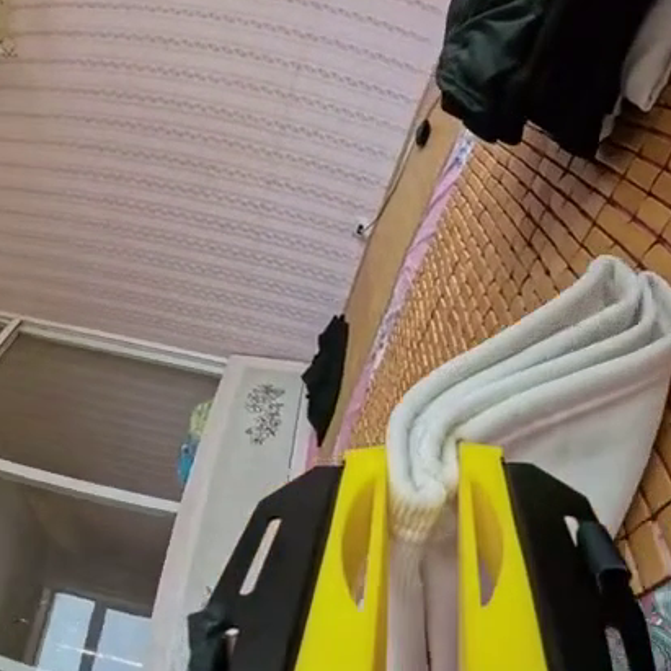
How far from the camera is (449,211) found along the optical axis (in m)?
0.91

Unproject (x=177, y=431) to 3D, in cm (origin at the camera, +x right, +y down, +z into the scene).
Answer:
(-84.4, 47.0, 233.9)

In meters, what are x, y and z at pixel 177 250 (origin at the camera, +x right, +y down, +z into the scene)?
(-0.801, -0.446, 2.313)

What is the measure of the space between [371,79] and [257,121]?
50.5 centimetres

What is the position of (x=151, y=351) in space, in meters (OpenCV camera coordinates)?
(-1.066, 0.058, 2.599)

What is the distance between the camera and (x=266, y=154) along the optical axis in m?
2.02

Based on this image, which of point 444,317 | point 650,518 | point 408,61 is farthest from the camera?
point 408,61

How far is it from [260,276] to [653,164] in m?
2.15

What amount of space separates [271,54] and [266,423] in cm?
163.5

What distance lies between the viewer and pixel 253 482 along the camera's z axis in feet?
6.25

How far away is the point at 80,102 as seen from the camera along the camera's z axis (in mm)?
1918

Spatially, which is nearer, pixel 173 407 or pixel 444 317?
pixel 444 317

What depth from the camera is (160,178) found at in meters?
2.11

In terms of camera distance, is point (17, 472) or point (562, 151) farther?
point (17, 472)

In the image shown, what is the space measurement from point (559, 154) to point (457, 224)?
0.33m

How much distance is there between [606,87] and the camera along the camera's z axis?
1.075 ft

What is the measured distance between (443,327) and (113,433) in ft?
6.85

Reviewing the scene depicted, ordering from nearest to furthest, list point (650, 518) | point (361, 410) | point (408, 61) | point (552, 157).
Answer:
1. point (650, 518)
2. point (552, 157)
3. point (361, 410)
4. point (408, 61)

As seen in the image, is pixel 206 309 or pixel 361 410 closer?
pixel 361 410

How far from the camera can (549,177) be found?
0.50 m

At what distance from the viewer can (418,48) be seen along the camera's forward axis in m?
1.70

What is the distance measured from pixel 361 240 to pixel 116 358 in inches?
62.07

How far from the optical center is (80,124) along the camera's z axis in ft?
6.50
